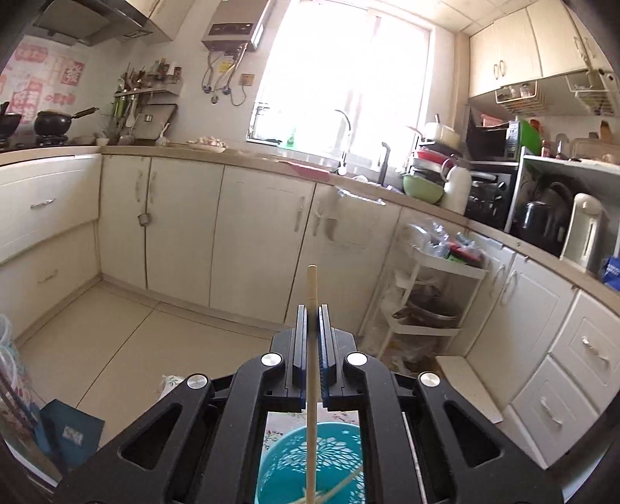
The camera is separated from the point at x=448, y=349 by 89 cm.
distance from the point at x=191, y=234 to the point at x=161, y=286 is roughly 35 cm
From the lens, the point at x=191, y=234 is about 93 cm away.
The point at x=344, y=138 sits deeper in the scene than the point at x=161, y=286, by 35 cm.
